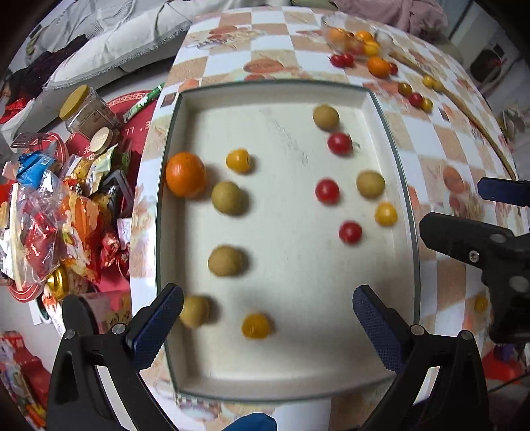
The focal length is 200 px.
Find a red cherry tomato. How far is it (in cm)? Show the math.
Position in the image: (326, 190)
Opposite edges: (327, 178), (327, 204)
Apparent size = 204 - 178 = 26 px
Real size ≈ 2.1 cm
Distance = focal length * real size / apparent size = 200 * 2.1 / 26 = 16.2 cm
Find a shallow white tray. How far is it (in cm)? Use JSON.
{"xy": [302, 276], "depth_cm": 16.5}
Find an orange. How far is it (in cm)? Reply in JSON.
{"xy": [185, 169], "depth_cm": 14.7}
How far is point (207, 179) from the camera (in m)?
0.182
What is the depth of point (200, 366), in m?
0.151
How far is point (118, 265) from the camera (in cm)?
30.9
